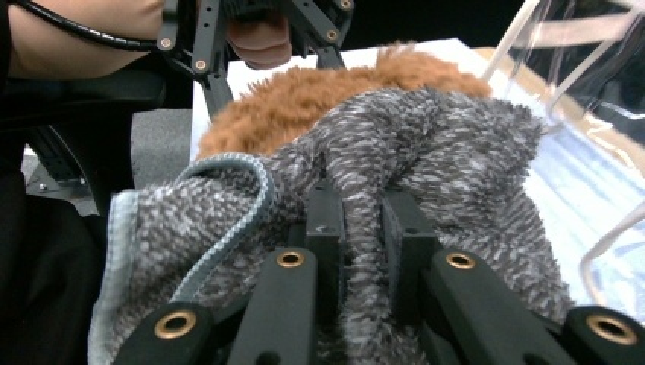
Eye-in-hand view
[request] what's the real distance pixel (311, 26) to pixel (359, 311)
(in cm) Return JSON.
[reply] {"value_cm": 15.9}
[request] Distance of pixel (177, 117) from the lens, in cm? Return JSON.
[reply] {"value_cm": 162.7}
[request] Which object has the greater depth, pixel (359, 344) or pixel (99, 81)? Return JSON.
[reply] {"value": "pixel (99, 81)"}
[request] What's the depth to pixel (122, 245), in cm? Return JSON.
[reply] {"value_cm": 8.0}
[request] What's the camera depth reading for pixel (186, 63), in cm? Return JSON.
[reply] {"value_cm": 18.0}
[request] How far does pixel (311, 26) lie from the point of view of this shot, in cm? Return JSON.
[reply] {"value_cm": 18.4}
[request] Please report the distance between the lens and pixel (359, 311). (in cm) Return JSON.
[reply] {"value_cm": 7.7}
